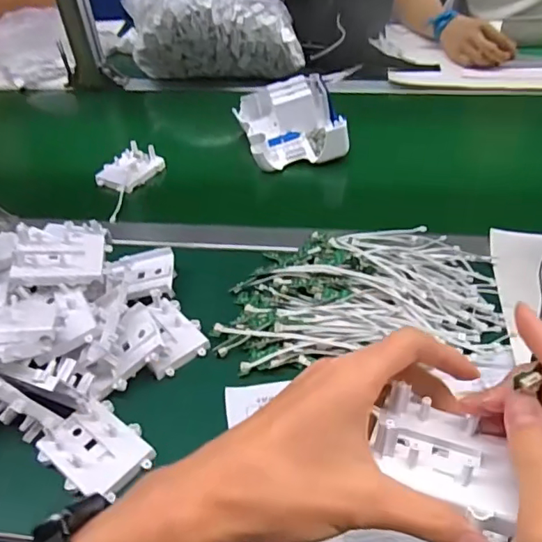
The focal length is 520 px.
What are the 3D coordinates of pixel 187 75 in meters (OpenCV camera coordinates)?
(-0.146, -0.342, 0.952)

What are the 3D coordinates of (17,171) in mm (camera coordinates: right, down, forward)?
(-649, -253, 1377)

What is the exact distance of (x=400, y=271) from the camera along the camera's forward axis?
538mm

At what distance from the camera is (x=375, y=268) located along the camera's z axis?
21.29 inches

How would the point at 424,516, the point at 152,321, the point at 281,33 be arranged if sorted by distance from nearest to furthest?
1. the point at 424,516
2. the point at 152,321
3. the point at 281,33

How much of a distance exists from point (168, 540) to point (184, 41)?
85.7 centimetres

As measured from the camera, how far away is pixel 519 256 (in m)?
0.561

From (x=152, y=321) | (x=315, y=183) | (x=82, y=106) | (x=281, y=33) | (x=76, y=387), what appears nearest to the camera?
(x=76, y=387)

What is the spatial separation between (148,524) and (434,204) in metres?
0.660

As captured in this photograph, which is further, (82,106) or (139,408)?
(82,106)

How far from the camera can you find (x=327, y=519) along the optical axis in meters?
0.208

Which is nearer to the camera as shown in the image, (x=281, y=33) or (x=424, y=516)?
(x=424, y=516)

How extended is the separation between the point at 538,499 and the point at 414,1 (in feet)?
3.733

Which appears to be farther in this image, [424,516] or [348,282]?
[348,282]

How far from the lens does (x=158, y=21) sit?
903 millimetres

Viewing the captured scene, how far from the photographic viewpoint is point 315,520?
208mm

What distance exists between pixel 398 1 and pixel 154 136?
58.9 centimetres

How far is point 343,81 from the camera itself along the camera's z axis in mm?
941

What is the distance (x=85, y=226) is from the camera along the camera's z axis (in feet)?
2.060

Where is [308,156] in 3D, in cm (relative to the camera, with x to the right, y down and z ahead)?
(5.4, -15.9, 74.1)

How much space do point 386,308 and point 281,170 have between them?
1.025ft

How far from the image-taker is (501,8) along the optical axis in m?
1.230
